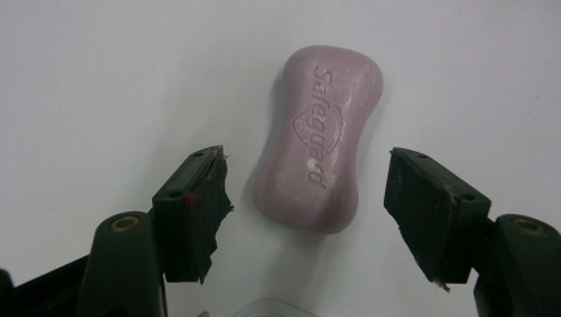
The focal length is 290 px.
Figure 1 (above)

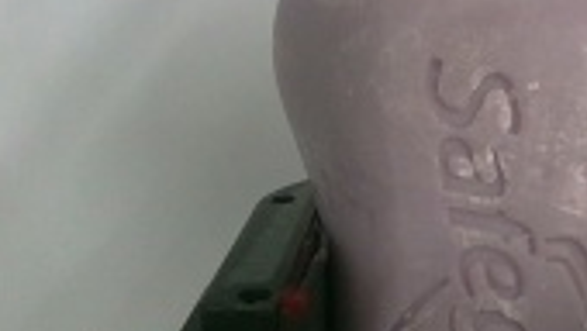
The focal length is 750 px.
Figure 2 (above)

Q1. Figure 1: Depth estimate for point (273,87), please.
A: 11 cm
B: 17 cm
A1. B

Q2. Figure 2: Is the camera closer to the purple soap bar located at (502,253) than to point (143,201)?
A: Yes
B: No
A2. A

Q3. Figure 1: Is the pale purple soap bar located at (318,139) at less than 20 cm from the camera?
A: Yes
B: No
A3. A

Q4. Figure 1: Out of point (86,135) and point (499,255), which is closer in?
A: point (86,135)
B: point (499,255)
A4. B

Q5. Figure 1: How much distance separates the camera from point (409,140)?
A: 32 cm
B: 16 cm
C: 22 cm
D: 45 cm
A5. B

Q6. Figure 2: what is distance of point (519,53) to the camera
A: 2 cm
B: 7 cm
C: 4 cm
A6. B

